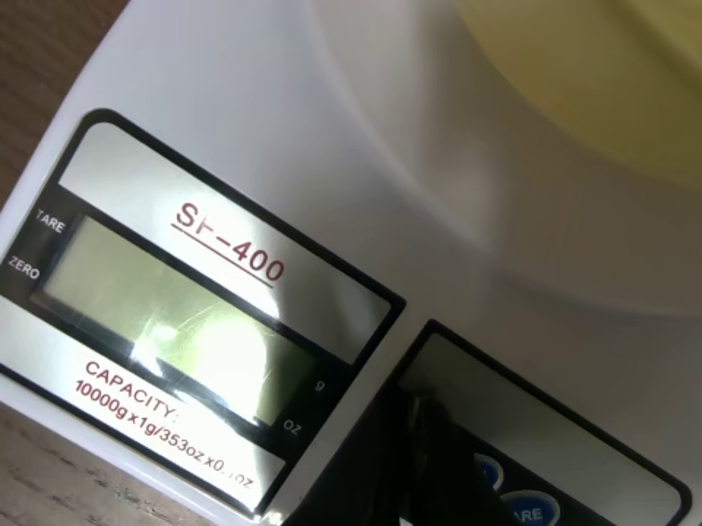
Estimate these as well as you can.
* **lens-to-display distance:** 4 inches
* **max dimension of the display:** 2 inches
